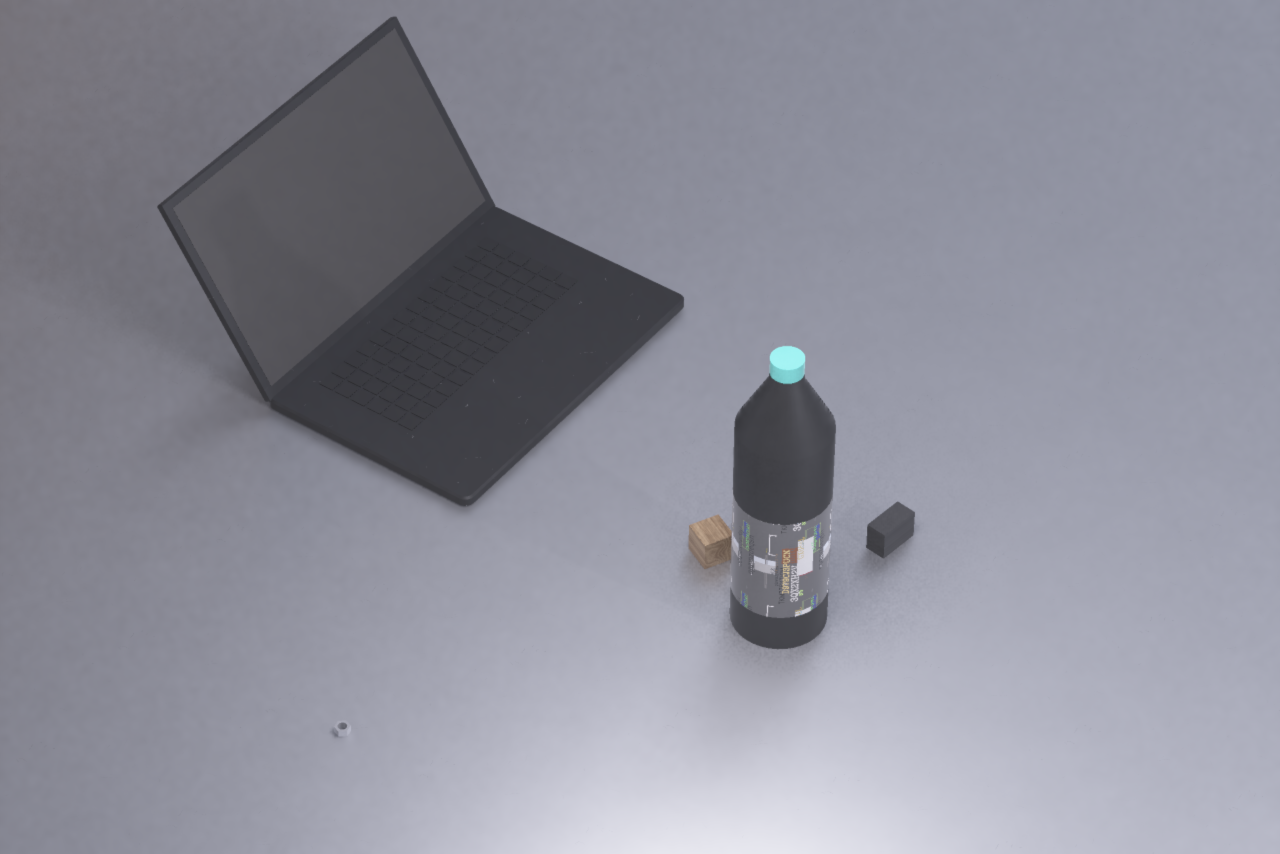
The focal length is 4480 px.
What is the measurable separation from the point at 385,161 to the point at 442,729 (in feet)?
2.187

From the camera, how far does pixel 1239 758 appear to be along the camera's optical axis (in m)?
3.912

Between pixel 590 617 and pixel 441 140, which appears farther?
pixel 441 140

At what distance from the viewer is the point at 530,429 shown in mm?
4198

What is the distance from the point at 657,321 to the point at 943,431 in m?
0.304

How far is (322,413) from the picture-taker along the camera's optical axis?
13.823 ft

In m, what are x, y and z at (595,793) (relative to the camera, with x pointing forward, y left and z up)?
(3.879, 0.038, -0.317)

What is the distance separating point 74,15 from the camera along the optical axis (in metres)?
4.676

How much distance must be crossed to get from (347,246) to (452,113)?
309 mm

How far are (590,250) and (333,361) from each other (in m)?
0.301

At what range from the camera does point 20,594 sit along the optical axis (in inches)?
159.58

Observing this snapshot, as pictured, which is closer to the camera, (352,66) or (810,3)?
(352,66)

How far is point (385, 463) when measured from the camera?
4172 mm

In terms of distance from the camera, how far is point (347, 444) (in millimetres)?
4192

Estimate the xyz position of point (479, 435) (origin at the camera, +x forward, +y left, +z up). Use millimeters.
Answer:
(4192, 150, -8)

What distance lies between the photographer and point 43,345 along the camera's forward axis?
169.27 inches

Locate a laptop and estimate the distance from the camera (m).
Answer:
[401, 280], 4.347 m
